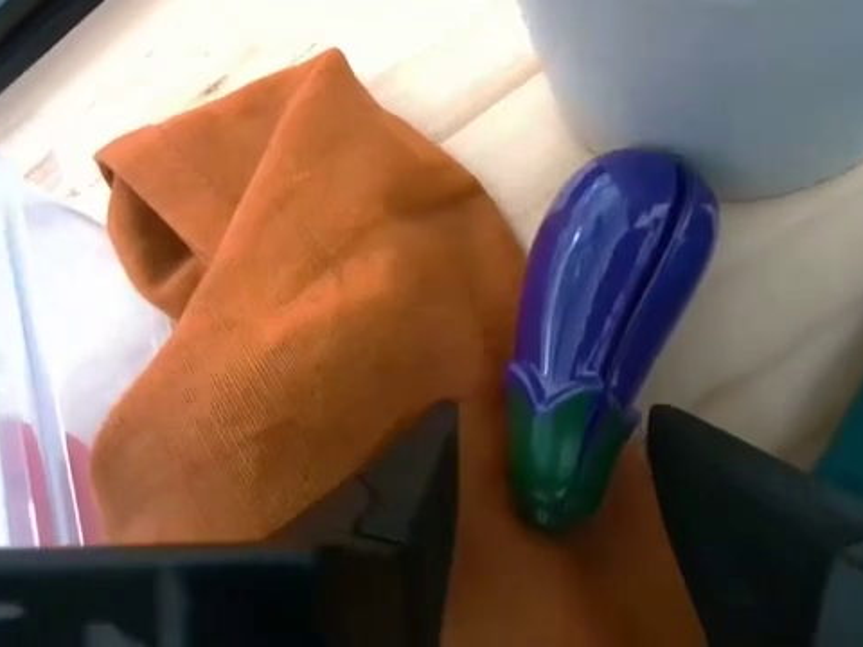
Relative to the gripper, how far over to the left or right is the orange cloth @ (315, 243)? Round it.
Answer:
Left by 5 cm
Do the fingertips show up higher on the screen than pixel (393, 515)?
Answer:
Yes
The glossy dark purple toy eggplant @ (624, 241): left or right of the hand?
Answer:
Right
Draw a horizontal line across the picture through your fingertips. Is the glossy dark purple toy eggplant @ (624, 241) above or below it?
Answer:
Above
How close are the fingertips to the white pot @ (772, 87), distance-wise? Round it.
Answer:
7 cm
